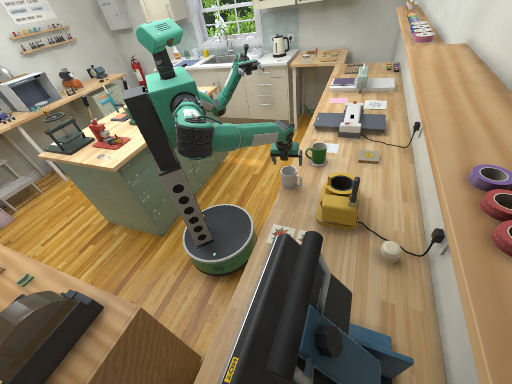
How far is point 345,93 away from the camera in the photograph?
6.356 feet

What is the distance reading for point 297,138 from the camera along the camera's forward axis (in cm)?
319.0

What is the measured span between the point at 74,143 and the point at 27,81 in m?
1.76

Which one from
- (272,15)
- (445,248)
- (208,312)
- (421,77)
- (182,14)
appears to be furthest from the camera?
(182,14)

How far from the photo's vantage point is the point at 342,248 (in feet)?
2.91

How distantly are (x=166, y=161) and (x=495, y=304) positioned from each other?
128.4 cm

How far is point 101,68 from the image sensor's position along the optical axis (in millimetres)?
3609

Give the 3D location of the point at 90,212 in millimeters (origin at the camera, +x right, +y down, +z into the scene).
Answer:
(-1902, 236, 2638)

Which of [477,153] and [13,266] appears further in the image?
[13,266]

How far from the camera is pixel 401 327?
67.3 cm

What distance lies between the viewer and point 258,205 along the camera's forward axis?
234.7 centimetres

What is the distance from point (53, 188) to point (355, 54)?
14.422 ft

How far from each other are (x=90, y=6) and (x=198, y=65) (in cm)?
216.8

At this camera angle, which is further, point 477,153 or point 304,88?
point 304,88

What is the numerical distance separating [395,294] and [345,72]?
7.178ft

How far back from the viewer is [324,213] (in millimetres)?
919

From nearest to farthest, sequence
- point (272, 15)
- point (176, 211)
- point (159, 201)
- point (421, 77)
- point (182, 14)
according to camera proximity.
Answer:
1. point (421, 77)
2. point (159, 201)
3. point (176, 211)
4. point (272, 15)
5. point (182, 14)

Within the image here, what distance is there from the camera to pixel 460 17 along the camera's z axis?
0.89 metres

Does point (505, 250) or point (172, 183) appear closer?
point (505, 250)

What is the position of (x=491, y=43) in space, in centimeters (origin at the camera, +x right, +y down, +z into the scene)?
(65.0, -41.0, 63.4)

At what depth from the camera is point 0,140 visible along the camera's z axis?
2.94 meters

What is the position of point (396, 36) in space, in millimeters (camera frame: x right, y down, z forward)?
(1655, -1832, 2704)

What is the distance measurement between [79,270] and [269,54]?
3.33 metres
